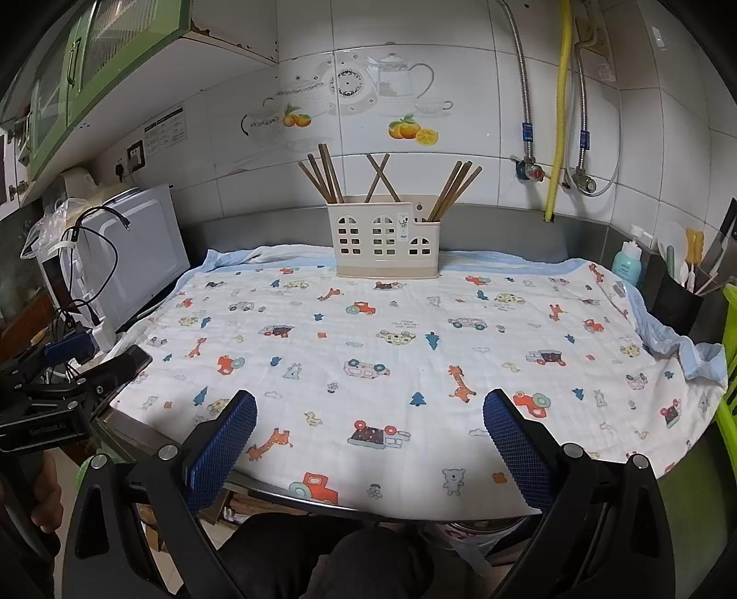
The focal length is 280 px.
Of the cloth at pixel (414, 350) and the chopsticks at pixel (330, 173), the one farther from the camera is the chopsticks.
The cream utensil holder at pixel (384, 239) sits 476 millimetres from the camera.
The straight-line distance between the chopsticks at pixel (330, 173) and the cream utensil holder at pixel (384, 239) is 147 millimetres.
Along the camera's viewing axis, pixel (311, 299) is 473 millimetres out.
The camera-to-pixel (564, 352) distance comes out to 316 millimetres.
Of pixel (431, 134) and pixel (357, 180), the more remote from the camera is pixel (357, 180).
